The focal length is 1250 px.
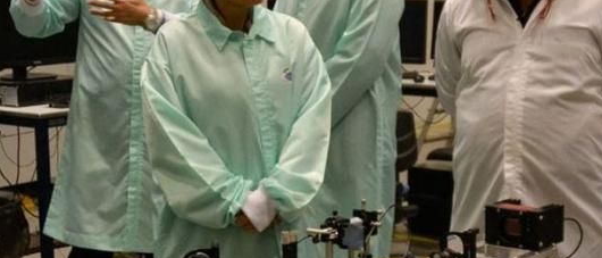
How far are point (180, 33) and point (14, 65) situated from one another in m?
2.34

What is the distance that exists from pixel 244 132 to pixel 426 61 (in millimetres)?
3556

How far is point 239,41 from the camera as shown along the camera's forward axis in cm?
267

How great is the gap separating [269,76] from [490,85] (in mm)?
510

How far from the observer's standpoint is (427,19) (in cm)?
608

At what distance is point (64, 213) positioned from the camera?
3.80 meters

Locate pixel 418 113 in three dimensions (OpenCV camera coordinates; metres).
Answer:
(0.71, -0.10, 7.57)

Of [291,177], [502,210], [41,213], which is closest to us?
[502,210]

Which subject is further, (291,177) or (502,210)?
(291,177)

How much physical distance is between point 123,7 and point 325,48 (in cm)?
64

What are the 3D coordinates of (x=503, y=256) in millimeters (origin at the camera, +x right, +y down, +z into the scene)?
(344, 216, 2101)

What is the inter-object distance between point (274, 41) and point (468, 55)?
1.55 ft

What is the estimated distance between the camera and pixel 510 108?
9.07 feet

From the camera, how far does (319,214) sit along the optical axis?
3.49m

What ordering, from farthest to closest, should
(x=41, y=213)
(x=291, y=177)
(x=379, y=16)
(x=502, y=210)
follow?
(x=41, y=213) > (x=379, y=16) > (x=291, y=177) > (x=502, y=210)

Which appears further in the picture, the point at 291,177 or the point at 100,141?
the point at 100,141

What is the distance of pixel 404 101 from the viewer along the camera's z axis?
23.2 ft

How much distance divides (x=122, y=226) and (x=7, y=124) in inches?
45.5

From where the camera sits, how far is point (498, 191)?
9.26 ft

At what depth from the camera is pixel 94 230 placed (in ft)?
12.2

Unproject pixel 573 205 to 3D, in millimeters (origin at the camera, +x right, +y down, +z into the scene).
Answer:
(611, 171, 2767)

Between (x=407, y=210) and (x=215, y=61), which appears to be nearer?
(x=215, y=61)

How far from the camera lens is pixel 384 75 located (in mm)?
3740
